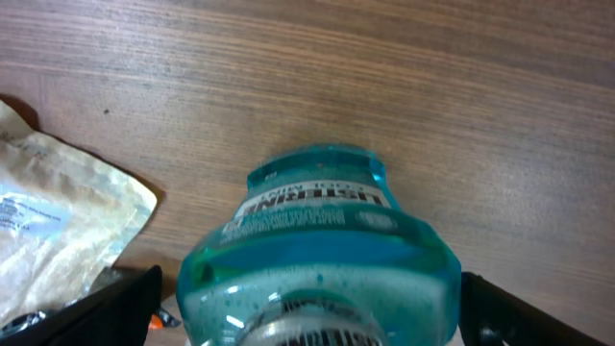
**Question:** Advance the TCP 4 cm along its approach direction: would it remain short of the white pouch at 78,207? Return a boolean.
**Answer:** true

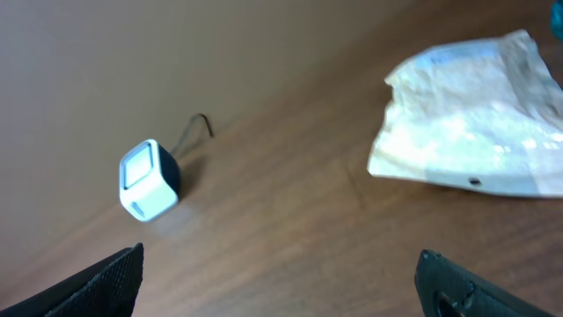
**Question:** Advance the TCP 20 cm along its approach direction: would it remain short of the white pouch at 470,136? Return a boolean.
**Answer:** false

